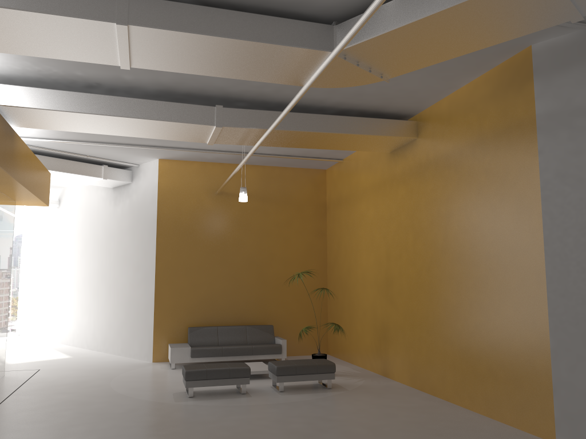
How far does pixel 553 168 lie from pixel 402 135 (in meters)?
2.99

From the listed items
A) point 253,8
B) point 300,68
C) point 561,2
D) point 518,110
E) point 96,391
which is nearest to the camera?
point 561,2

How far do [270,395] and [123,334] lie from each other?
18.1 ft

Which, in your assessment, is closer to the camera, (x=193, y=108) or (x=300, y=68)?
(x=300, y=68)

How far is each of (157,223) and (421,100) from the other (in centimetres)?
640

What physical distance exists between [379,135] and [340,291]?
444cm

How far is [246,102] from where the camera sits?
25.8 ft

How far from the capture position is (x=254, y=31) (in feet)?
16.6

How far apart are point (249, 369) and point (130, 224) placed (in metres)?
5.76

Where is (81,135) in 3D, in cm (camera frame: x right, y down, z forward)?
(-402, -160, 966)

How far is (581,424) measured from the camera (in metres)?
5.29

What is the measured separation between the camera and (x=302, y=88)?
5431 mm

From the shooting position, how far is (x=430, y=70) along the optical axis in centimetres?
668

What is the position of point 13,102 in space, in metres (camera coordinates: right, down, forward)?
(-3.71, -1.56, 6.73)

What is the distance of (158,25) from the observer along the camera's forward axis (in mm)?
4783

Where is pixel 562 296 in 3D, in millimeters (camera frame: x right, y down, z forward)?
(2927, 837, 5517)

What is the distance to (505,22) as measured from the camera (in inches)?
184

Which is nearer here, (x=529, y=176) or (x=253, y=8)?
(x=253, y=8)

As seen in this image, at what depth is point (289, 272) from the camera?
12.1 metres

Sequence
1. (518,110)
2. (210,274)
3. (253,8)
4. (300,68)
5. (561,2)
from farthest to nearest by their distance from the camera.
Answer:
(210,274) > (518,110) > (300,68) > (253,8) > (561,2)

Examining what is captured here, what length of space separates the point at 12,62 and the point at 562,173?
676 cm

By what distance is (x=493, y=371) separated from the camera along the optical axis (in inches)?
254

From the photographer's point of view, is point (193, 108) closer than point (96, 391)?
Yes
